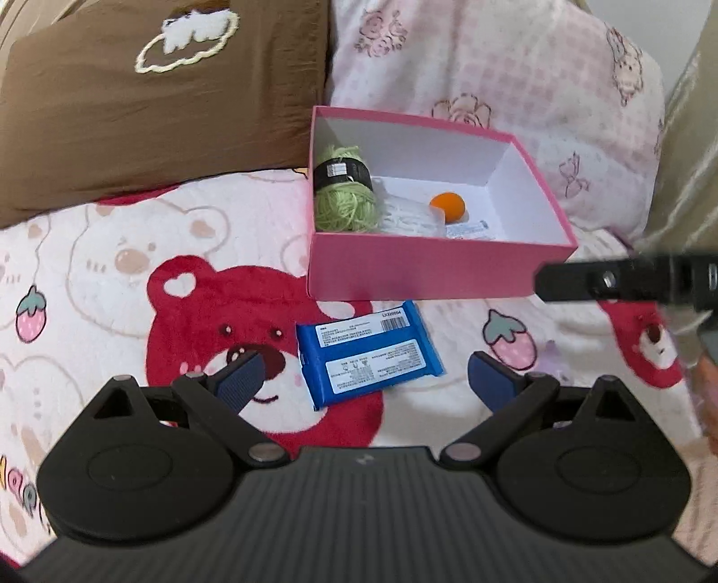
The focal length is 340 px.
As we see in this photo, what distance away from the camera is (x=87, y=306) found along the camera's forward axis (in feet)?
0.918

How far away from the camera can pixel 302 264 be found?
1.201 feet

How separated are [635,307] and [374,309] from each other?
0.436m

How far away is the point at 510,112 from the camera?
422 millimetres

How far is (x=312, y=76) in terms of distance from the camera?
38.6 cm

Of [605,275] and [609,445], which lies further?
[605,275]

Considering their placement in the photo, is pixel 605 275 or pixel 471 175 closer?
pixel 605 275

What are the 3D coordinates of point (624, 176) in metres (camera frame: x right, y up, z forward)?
(0.467, 0.179, 0.442)

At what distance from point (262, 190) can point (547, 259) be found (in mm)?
352

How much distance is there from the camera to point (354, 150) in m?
0.376

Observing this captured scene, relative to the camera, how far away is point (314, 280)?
31.3 centimetres

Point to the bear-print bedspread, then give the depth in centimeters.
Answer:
(111, 269), 31.2 centimeters

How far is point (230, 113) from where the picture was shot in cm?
36.0

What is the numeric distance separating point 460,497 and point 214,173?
0.453 meters

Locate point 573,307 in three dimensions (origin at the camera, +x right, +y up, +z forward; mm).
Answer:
(289, -42, 394)

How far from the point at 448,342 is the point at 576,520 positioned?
0.314m

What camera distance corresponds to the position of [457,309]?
1.215ft

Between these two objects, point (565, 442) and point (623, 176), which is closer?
point (565, 442)

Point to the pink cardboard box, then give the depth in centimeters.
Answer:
[416,269], 31.2 centimeters
